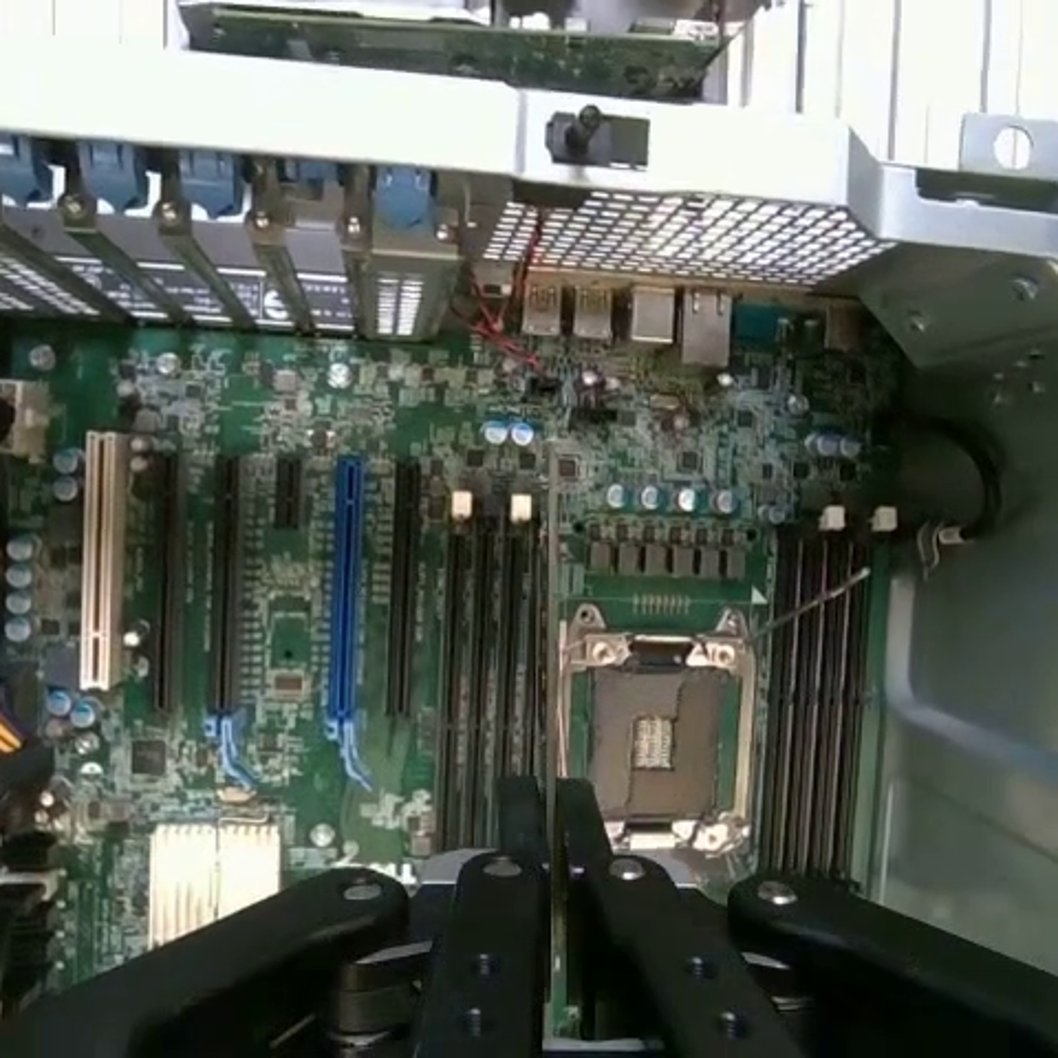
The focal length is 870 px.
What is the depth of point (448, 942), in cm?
8.9
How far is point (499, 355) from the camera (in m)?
0.31
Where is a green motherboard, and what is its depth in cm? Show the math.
Location: (395, 578)
Opposite edges: (5, 658), (756, 634)
Size in the image = √((756 - 5)² + (658 - 634)²) = 751 px
True size ≈ 27.0 cm
Distance = focal length × true size / size in the image = 870 × 27.0 / 751 = 31.3 cm
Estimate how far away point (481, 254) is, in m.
0.27
